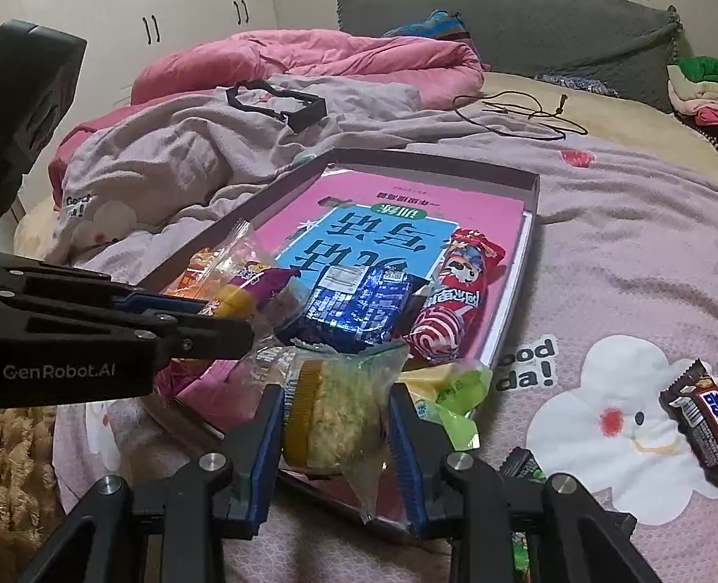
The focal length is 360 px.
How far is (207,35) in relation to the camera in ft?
6.15

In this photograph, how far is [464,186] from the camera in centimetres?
31.6

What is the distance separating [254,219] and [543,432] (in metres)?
0.27

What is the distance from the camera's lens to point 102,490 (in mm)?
54

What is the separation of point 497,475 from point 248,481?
5.8 centimetres

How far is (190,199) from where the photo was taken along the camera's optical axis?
1.269 feet

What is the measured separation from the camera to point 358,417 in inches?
3.82

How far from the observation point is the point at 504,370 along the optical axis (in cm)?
17.2

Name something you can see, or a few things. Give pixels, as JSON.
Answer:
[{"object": "clear rice-cake packet", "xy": [336, 413]}]

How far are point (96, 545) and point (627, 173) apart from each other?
567mm

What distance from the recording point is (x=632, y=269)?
20.7cm

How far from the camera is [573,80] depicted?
4.195ft

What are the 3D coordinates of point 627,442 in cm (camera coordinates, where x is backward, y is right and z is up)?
(-12.7, 13.5, -7.3)

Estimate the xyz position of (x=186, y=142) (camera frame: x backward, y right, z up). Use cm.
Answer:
(-37.2, -21.0, 18.7)

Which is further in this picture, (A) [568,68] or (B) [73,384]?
(A) [568,68]

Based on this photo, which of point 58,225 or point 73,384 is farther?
point 58,225

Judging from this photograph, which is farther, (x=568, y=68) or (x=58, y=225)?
(x=568, y=68)

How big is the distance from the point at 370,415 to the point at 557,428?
0.345 ft
